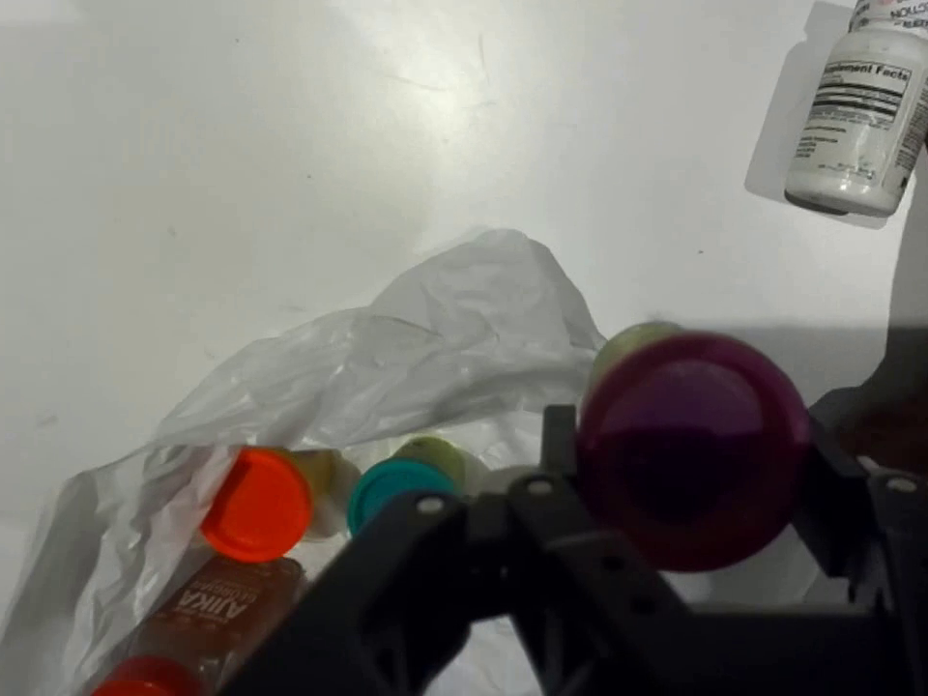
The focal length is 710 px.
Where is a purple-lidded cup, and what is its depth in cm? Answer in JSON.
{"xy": [690, 441], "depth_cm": 14.8}
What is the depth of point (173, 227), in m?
0.339
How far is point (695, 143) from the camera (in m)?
0.323
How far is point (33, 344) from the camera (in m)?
0.353
